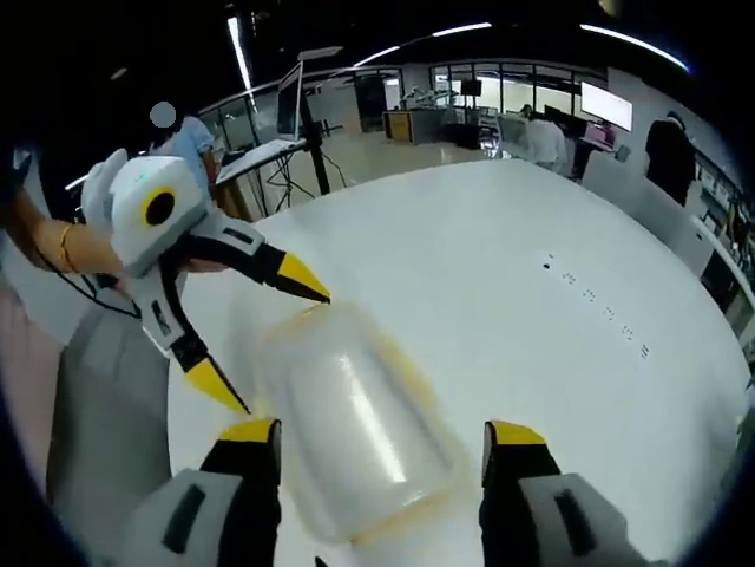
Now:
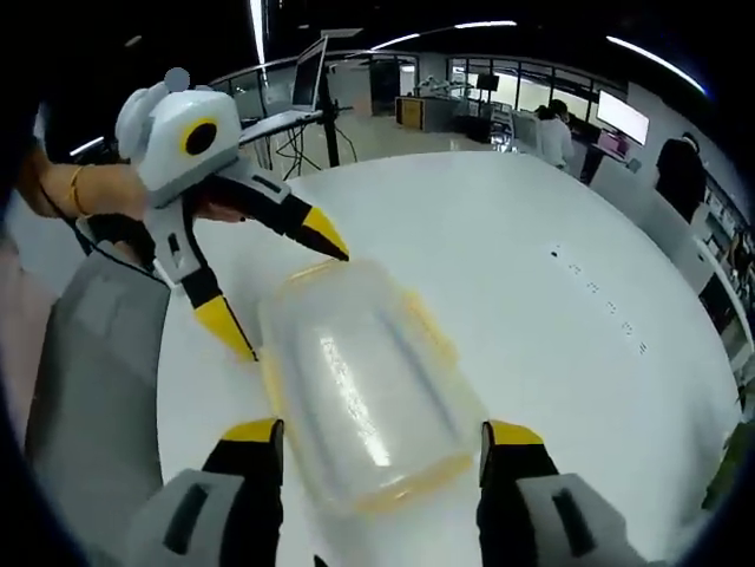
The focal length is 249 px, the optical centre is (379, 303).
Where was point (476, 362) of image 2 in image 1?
[467, 391]
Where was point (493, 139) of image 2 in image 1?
[483, 145]
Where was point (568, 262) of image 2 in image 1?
[561, 272]
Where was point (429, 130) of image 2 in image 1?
[419, 141]
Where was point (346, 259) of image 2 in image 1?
[328, 301]
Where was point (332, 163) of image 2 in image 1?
[322, 190]
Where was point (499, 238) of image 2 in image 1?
[489, 255]
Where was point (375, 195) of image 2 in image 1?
[363, 223]
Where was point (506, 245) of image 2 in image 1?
[497, 262]
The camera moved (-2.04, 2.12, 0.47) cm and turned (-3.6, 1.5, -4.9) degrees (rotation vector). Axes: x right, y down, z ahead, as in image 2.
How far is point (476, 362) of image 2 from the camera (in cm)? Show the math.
In image 1: (467, 391)
Lens distortion: too large to triangulate
Estimated depth ≈ 22.2 cm
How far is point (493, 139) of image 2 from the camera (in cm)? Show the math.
In image 1: (483, 145)
Lens distortion: too large to triangulate
Estimated depth ≈ 351.4 cm
